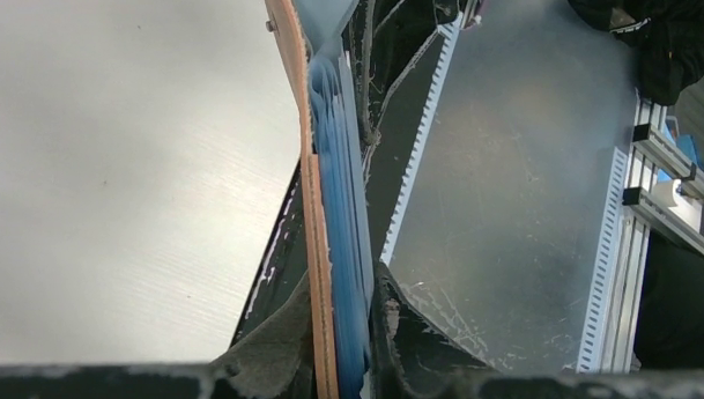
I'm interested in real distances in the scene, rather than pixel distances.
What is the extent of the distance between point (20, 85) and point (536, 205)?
1.868 feet

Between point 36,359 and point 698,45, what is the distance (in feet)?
3.205

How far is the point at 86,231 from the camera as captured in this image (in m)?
0.377

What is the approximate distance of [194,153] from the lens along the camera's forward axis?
0.427 meters

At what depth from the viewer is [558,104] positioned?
0.698 meters

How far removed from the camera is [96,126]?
390mm

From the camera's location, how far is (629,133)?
0.789 metres

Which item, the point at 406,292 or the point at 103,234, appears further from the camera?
the point at 406,292

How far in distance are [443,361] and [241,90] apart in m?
0.413

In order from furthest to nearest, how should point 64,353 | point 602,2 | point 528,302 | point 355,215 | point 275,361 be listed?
point 602,2
point 528,302
point 64,353
point 355,215
point 275,361

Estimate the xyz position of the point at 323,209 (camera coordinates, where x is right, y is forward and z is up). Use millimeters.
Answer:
(-6, 106, -2)

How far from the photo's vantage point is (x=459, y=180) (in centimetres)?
58.2

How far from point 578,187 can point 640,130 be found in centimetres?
18.5

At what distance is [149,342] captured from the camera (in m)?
0.392

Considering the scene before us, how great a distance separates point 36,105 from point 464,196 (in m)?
0.427

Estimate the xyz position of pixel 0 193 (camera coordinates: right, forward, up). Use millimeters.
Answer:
(-248, 352, 4)

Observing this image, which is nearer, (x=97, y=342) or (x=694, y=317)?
(x=97, y=342)

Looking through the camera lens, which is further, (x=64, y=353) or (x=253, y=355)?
(x=64, y=353)

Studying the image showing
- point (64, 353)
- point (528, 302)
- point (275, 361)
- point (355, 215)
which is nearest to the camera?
point (275, 361)

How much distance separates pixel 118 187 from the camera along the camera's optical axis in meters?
0.393

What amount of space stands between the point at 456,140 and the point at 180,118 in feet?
1.022

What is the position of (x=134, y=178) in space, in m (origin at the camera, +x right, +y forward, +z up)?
(-0.174, 0.400, 0.017)

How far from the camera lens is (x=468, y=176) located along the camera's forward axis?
590mm
